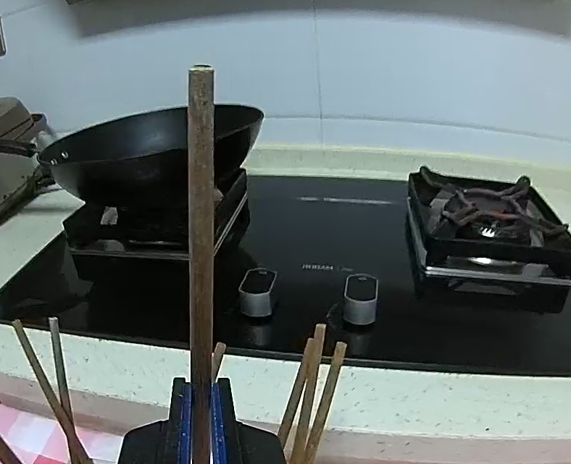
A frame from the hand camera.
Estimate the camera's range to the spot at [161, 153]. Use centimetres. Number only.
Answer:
45
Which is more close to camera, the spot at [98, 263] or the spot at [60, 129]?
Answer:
spot at [98, 263]
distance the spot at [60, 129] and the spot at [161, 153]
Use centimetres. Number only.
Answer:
60
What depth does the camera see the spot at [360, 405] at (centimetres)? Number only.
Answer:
35
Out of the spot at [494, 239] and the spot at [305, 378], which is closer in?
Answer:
spot at [305, 378]
